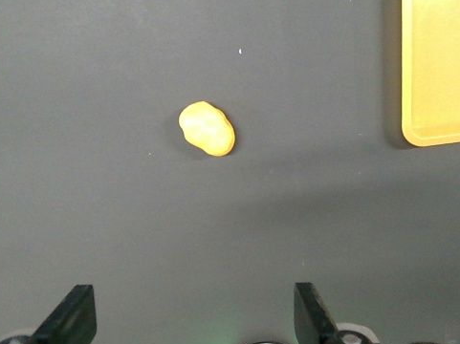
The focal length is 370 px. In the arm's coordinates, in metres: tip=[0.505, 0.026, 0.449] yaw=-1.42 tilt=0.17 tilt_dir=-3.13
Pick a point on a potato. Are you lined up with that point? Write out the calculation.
Potato: pixel (208, 128)
Going straight down, the gripper lands at: (218, 142)
Gap right in the picture ≈ -0.015 m
Gap up in the picture ≈ 0.020 m
Picture right, in the arm's axes = (cos(yaw), sin(yaw)) = (cos(-1.42), sin(-1.42)) = (0.150, -0.989)
Picture up, in the arm's axes = (-sin(yaw), cos(yaw)) = (0.989, 0.150)
Move = gap right × picture right + gap up × picture up = -0.015 × (0.150, -0.989) + 0.020 × (0.989, 0.150) = (0.018, 0.018) m
New position = tip + move = (0.505, 0.026) + (0.018, 0.018) = (0.523, 0.044) m
Length of the move = √(0.018² + 0.018²) = 0.025 m
Lined up (within 0.02 m)? 0.025 ≥ 0.02, so no
